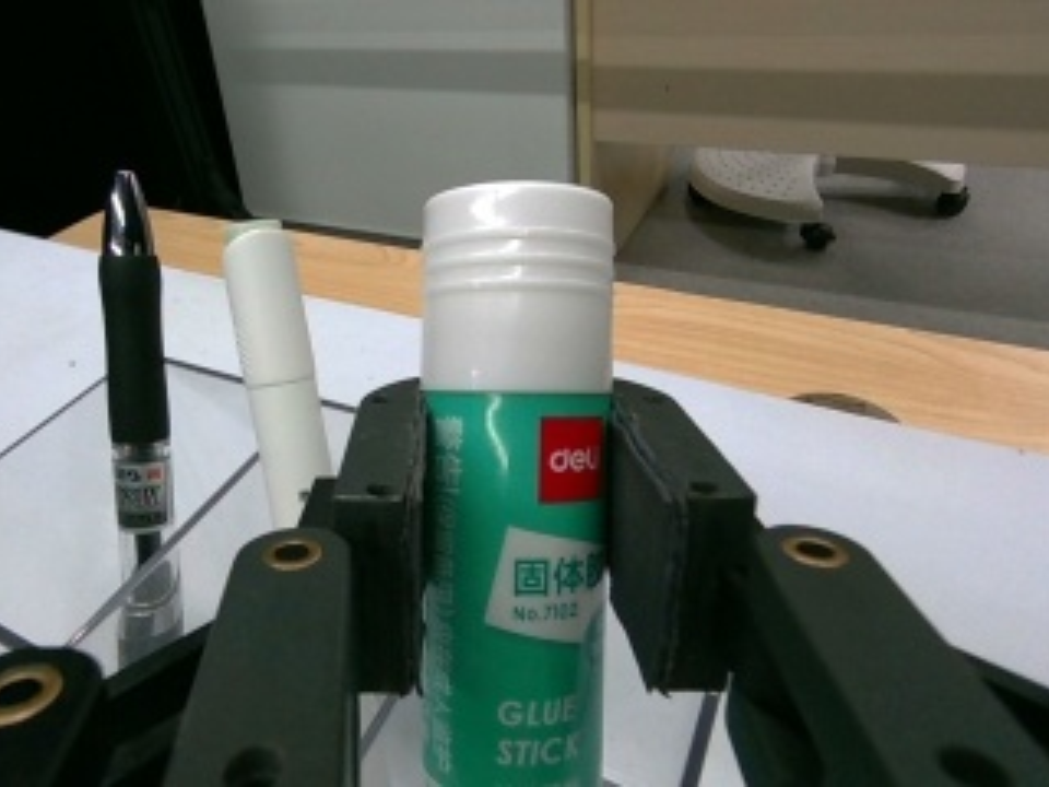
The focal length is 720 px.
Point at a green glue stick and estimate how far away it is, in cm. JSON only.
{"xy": [516, 493], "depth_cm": 8.7}
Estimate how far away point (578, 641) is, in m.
0.089
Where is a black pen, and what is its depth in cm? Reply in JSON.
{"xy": [136, 408], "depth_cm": 14.3}
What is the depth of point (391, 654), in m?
0.074
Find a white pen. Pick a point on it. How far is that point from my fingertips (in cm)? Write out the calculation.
Where the fingertips would meet: at (507, 434), depth ≈ 11.2 cm
White pen: at (273, 385), depth ≈ 12.0 cm
Ahead = object depth - fingertip depth = 12.0 - 11.2 = 0.8 cm
Right of the fingertips ≈ -3.9 cm
Down from the fingertips ≈ -0.8 cm
Straight-line distance = √(ahead² + right² + down²) = √(0.8² + (-3.9)² + (-0.8)²) = 4.1 cm
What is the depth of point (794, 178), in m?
1.605
